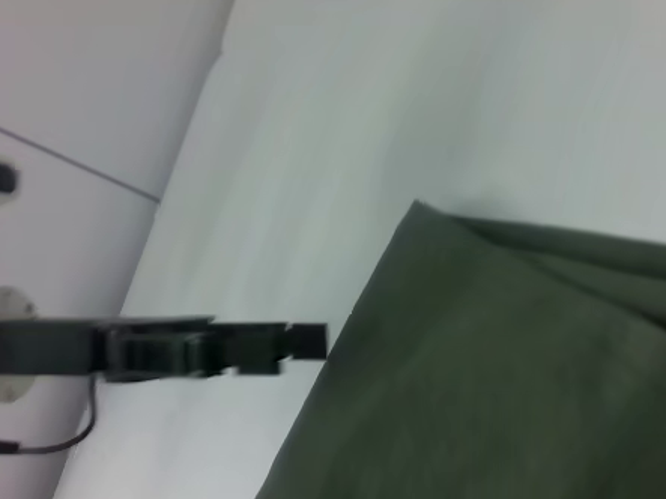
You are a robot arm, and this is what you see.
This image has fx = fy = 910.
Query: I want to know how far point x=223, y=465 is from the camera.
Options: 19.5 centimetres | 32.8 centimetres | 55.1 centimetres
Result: 55.1 centimetres
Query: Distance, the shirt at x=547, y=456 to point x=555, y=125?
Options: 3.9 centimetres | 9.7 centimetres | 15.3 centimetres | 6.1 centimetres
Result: 15.3 centimetres
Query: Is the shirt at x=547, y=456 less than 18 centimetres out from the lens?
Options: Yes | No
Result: No
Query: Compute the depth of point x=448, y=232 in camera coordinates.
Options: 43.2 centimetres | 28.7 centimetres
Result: 43.2 centimetres
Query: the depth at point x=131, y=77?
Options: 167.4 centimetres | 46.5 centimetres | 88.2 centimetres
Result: 88.2 centimetres
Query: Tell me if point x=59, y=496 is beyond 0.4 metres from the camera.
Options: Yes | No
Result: Yes
